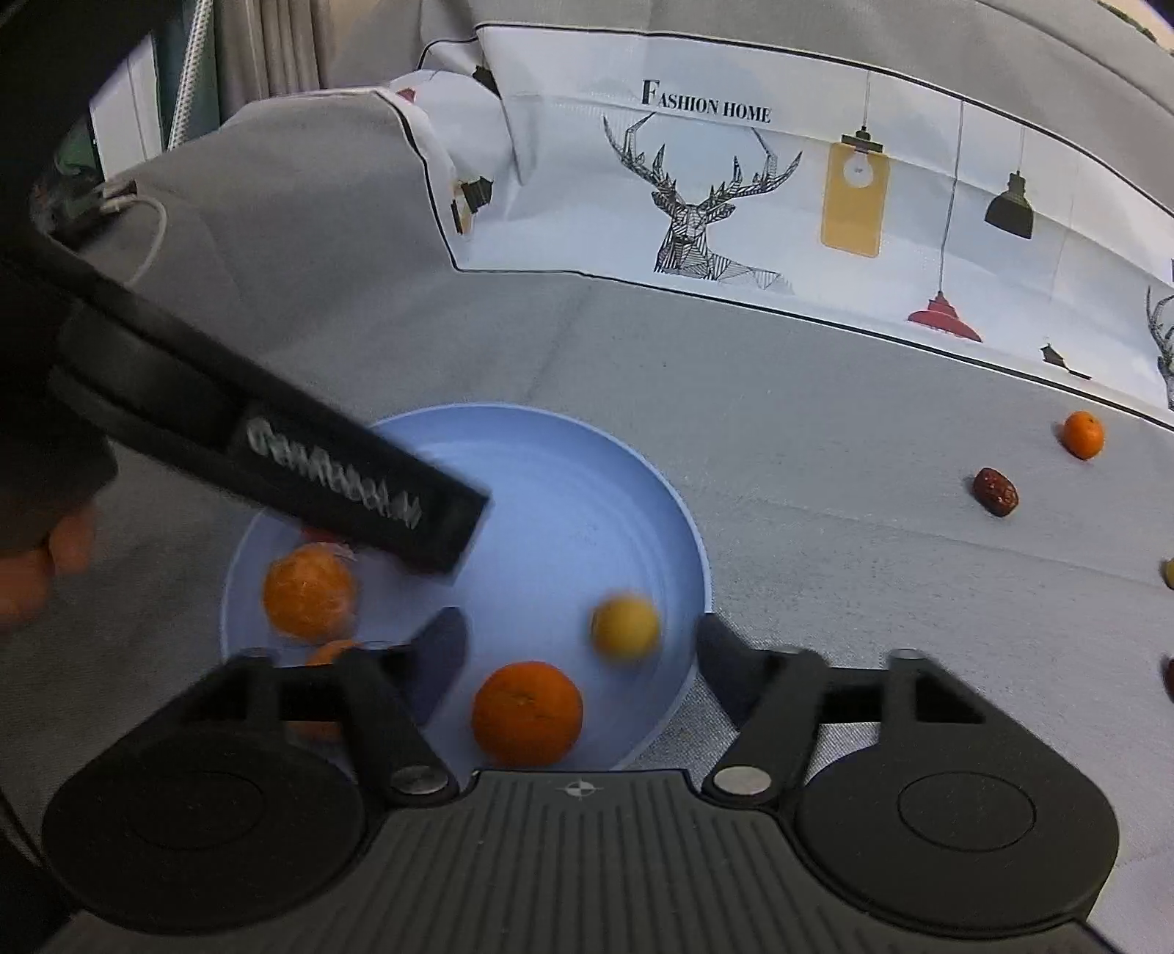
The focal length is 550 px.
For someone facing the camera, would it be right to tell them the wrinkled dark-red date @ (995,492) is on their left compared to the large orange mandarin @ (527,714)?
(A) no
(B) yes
B
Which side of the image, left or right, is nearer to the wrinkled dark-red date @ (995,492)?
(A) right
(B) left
A
